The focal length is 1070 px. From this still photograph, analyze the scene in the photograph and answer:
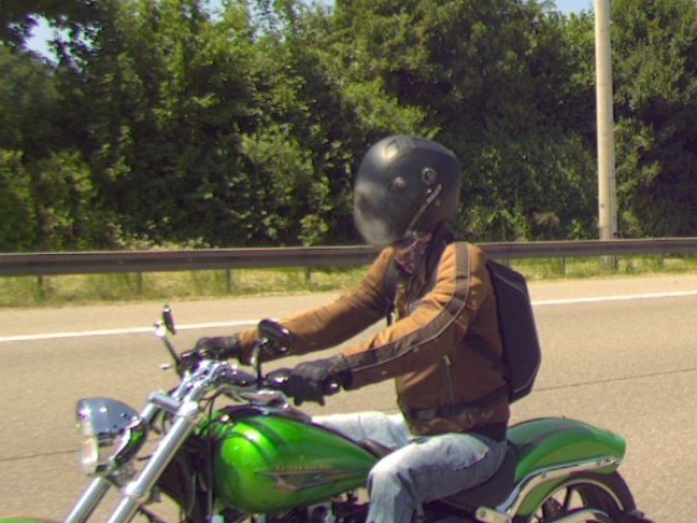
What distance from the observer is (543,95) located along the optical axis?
29087 mm

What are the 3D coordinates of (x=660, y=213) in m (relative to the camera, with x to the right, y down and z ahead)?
(8.85, -1.28, 29.40)

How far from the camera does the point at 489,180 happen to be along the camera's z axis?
27211 millimetres

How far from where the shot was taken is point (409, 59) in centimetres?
2584

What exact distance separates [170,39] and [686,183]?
1464cm

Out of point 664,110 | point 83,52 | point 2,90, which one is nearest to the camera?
point 2,90

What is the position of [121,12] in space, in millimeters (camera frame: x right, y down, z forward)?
(-4426, -4887, 23140)

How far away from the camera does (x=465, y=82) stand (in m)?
27.0

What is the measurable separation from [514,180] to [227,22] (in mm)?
7838

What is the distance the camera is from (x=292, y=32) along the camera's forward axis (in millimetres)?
24832

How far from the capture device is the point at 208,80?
80.3 feet

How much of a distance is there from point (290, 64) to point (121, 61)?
3.70 metres

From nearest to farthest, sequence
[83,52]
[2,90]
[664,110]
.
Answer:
[2,90] → [83,52] → [664,110]

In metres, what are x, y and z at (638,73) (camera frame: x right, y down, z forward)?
(8.13, -5.10, 29.18)

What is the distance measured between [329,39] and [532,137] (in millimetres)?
5960

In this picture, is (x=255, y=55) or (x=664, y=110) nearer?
(x=255, y=55)

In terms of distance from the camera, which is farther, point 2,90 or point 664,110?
point 664,110

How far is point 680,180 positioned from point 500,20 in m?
6.83

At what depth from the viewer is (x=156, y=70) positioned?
24324 millimetres

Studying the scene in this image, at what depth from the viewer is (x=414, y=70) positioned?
26.7m

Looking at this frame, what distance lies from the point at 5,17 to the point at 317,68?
6300 mm

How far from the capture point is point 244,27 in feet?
88.7

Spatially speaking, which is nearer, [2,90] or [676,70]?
[2,90]
